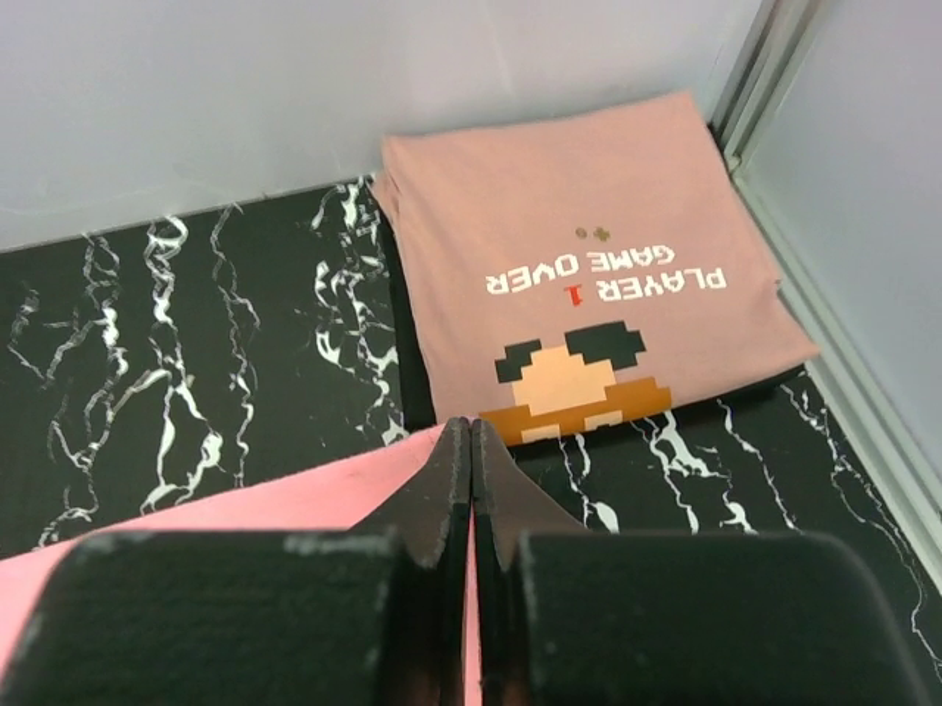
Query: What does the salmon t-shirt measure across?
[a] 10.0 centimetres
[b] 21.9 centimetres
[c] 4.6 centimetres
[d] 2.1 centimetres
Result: b
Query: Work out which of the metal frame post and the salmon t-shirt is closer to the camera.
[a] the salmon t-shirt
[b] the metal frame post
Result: a
